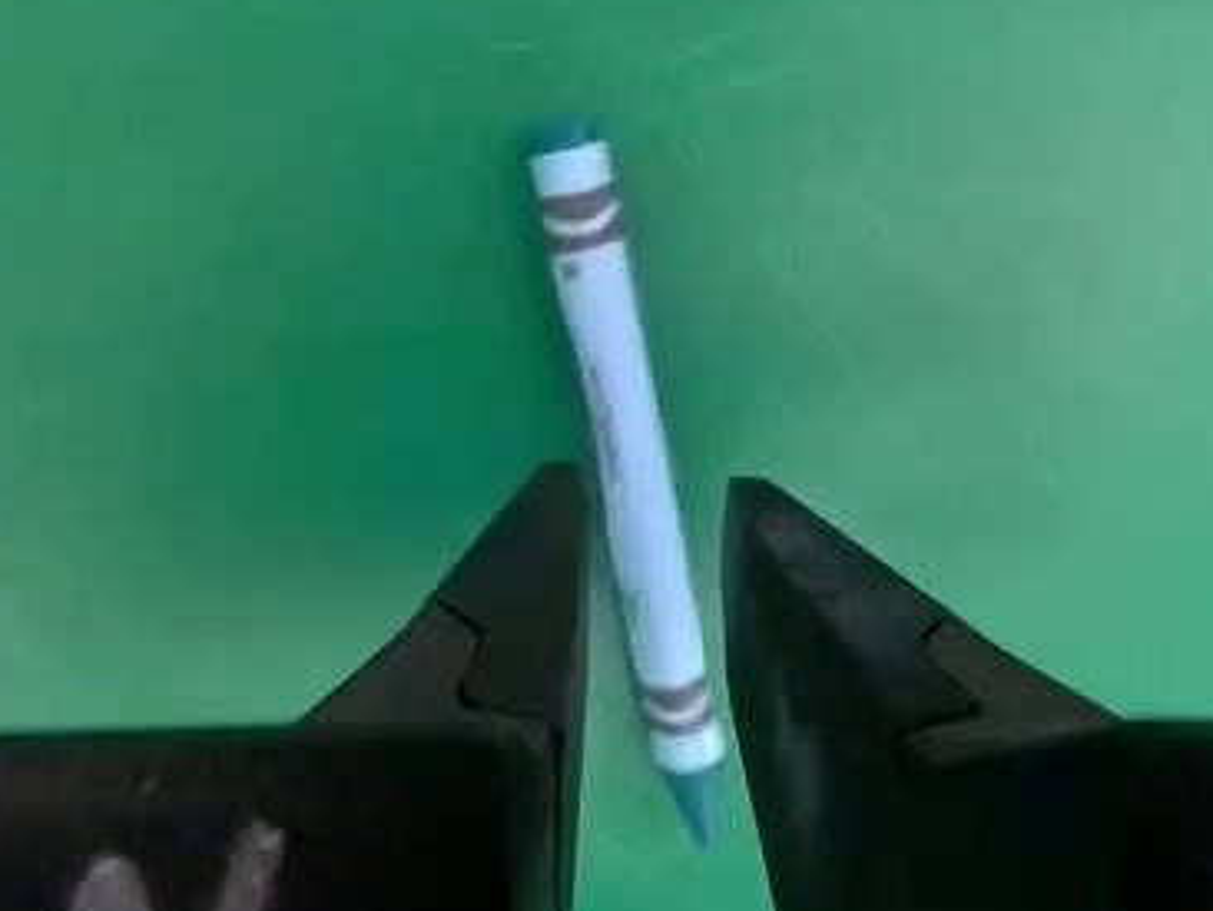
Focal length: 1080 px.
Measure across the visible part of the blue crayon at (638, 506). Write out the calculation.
Real size ≈ 9.4 cm
Edges: (565, 135), (705, 843)
Size in the image = √((705 − 565)² + (843 − 135)²) = 722 px
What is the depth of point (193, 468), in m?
0.131
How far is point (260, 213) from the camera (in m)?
0.127
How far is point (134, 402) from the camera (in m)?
0.130
